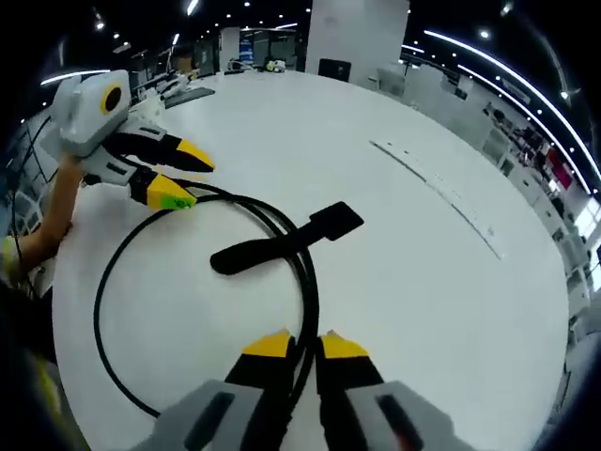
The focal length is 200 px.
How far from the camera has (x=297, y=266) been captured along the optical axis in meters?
0.152

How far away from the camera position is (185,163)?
0.169 metres

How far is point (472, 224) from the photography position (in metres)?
0.212

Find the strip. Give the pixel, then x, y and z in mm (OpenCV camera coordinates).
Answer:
(441, 193), at (212, -71, 243)

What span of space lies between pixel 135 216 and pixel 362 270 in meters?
0.253

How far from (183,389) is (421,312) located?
0.193 metres

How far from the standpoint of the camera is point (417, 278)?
156 mm

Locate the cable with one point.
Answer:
(103, 281)

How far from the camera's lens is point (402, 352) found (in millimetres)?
117

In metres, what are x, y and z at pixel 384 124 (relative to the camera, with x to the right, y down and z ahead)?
(0.201, -0.283, 0.398)

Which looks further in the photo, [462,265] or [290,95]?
[290,95]

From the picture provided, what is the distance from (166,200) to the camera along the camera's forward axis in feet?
0.461

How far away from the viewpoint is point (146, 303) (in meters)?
0.120

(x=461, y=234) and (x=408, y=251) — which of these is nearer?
(x=408, y=251)

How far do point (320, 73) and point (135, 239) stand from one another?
2931 mm

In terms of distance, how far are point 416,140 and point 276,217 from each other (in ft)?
1.311

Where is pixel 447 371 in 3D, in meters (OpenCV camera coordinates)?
(0.121, 0.111, 0.103)

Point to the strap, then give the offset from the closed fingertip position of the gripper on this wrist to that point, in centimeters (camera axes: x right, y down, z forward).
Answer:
[282,242], offset (-2.8, -5.2, 3.3)

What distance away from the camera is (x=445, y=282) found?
0.508ft
